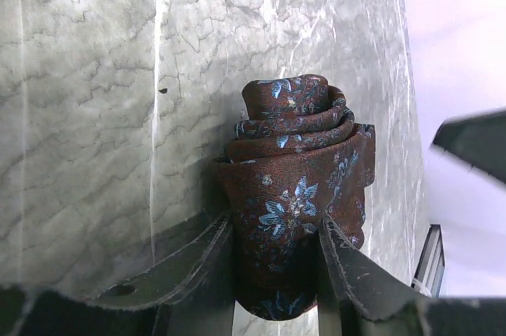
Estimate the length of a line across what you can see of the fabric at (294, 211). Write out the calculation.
True size: about 8.1 cm
Edge pixels: (294, 77), (294, 317)
Apparent size = 317 - 77 = 240 px
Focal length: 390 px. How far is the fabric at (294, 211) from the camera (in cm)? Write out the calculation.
Depth = focal length * true size / apparent size = 390 * 8.1 / 240 = 13.2 cm
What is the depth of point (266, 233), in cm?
12.1
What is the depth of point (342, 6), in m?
0.28
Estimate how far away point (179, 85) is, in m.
0.14
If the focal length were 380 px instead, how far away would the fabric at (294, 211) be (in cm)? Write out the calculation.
Depth = focal length * true size / apparent size = 380 * 8.1 / 240 = 12.8 cm
